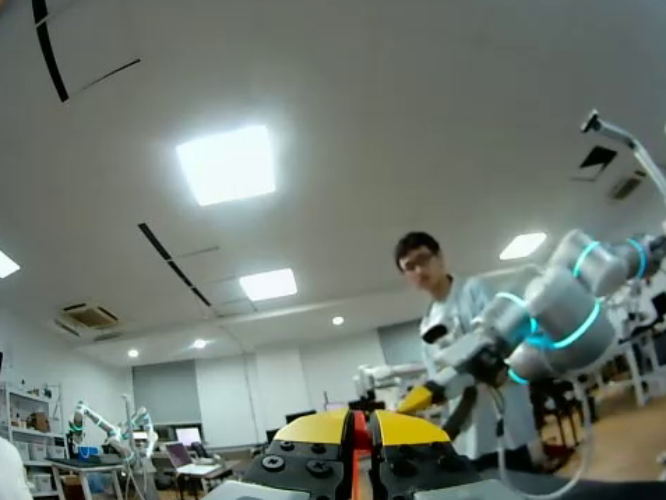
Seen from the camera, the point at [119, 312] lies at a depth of 3.07 m.
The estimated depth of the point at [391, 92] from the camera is 1.66 m.
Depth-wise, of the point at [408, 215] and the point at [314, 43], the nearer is the point at [314, 43].
